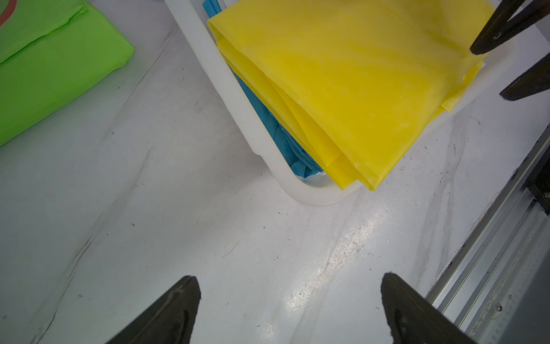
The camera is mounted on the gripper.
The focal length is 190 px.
Input: Which ways, and how much each, should the gripper shift so its fingertips land on the folded yellow raincoat at <342, 83>, in cm?
Output: right by 4.9 centimeters; up by 7.8 centimeters; forward by 10.4 centimeters
Input: Aligning with the white basket at <226, 89>. Lateral correction? Vertical correction, in cm?
Output: left by 4.2 centimeters; up by 7.5 centimeters
Input: How far forward of the tool tip is the white basket at <226, 89>, along the tool axis, in cm?
Output: 9.4 centimeters
